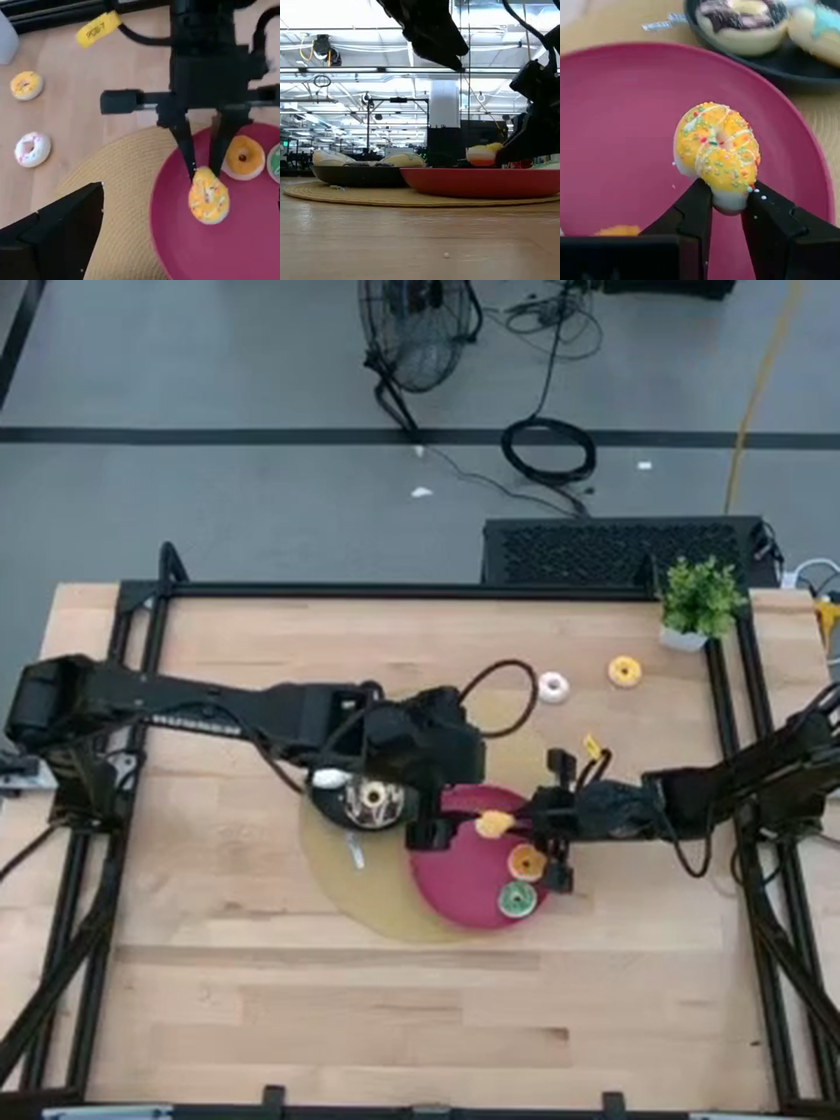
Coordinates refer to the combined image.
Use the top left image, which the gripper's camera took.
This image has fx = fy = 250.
What's the minimum gripper opening that fits around the pink donut at (32, 149)?
=> About 5 centimeters across.
Compute the depth of the orange donut at (242, 156) in camera coordinates.
=> About 27 centimeters.
Hey, which is nearer the camera, the pink donut at (32, 149) or the yellow tag at (98, 29)?
=> The nearer one is the yellow tag.
